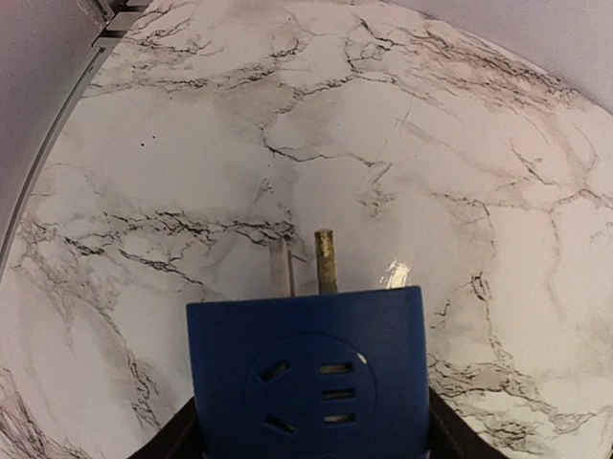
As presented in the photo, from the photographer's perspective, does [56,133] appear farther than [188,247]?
Yes

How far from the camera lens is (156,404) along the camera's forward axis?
125 mm

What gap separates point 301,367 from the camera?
7.0cm

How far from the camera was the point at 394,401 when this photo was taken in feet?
0.225

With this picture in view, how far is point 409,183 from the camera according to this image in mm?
140

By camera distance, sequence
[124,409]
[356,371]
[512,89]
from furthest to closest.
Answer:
[512,89] > [124,409] > [356,371]

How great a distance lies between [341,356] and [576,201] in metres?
0.158

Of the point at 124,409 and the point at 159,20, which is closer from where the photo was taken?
the point at 124,409

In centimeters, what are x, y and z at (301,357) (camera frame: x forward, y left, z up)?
(7.1, 0.3, -2.8)

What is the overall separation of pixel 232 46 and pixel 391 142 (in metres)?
0.105

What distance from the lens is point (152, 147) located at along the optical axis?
0.148m

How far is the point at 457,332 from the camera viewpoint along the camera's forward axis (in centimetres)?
12.7

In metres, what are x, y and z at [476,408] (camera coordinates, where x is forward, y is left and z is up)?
(0.120, -0.074, -0.079)

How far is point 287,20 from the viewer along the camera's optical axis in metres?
0.160

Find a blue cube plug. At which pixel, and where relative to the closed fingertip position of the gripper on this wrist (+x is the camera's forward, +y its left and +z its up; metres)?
(306, 373), offset (-0.023, 0.002, 0.021)

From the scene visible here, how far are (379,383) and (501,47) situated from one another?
7.97 inches

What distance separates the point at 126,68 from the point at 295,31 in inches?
4.19

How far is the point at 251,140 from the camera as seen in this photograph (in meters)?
0.146
